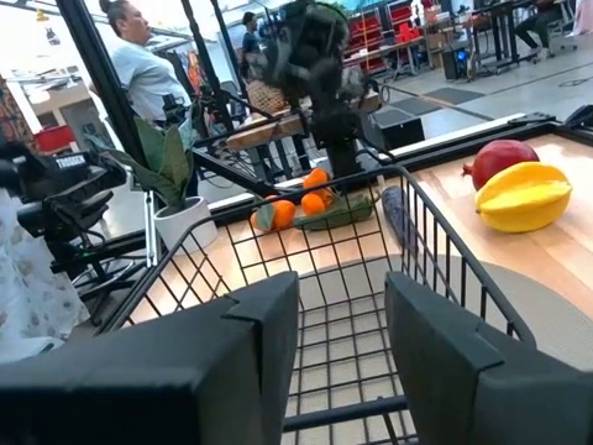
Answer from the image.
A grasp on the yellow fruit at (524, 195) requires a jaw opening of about 10 cm.
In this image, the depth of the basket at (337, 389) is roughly 32 cm.
